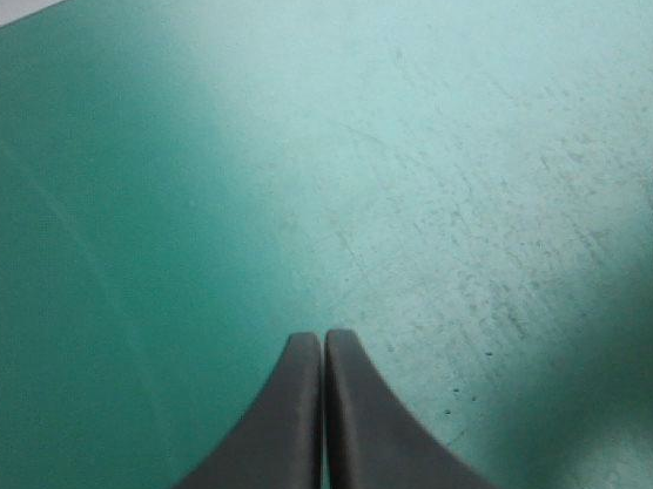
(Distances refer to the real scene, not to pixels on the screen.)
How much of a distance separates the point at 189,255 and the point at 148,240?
0.100 ft

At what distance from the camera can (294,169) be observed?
394 millimetres

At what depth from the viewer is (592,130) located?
0.390 metres

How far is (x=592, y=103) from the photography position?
0.398 m

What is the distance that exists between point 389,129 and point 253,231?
0.118 meters

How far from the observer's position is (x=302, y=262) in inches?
14.52

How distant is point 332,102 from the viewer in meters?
0.412

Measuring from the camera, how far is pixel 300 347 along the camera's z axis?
108 millimetres

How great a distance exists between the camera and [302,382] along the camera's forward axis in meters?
0.095

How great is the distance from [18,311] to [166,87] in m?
0.186

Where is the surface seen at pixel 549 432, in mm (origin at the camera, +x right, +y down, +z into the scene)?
(119, 101, 322)

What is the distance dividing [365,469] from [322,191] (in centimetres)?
32.1

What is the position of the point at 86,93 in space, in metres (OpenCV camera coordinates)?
(-0.180, -0.114, 0.431)

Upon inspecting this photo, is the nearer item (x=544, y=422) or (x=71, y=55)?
(x=544, y=422)

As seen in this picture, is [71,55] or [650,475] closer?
[650,475]

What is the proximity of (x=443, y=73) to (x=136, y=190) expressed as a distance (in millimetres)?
232

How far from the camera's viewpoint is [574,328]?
342 mm

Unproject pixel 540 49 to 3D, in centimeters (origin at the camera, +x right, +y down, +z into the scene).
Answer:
(15.3, -14.0, 41.8)

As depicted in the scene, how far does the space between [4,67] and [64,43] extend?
0.049m

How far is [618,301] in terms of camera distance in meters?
0.347
